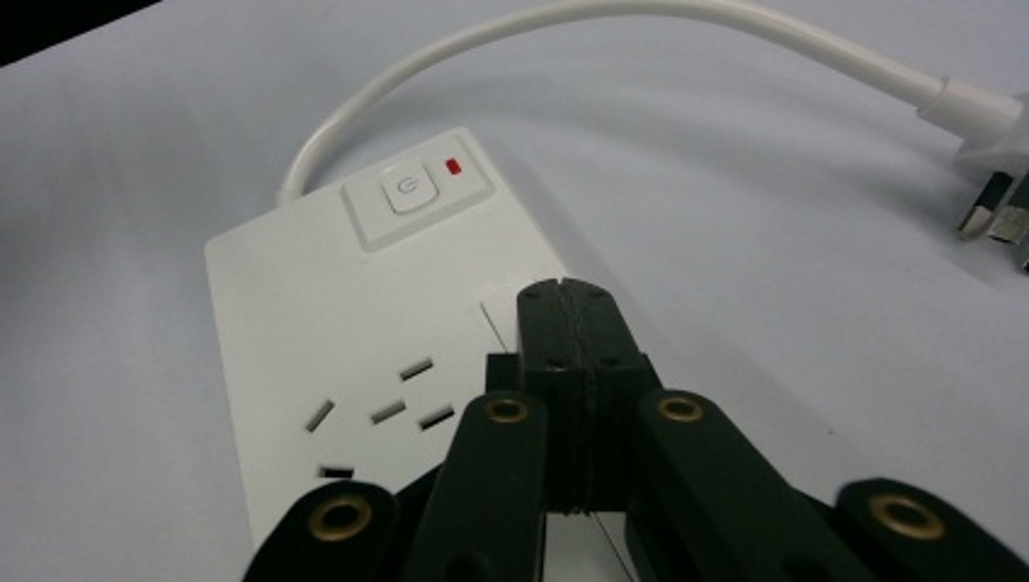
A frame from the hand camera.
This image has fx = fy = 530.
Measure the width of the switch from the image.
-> 0.013 m
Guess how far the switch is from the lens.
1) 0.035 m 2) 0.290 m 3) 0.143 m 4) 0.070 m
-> 3)
